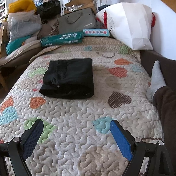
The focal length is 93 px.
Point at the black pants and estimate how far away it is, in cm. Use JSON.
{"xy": [68, 79], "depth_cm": 26.8}
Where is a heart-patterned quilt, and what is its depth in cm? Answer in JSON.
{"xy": [78, 111], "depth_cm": 26.4}
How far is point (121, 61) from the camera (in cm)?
43.5
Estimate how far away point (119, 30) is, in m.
0.456
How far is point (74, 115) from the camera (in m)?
0.252
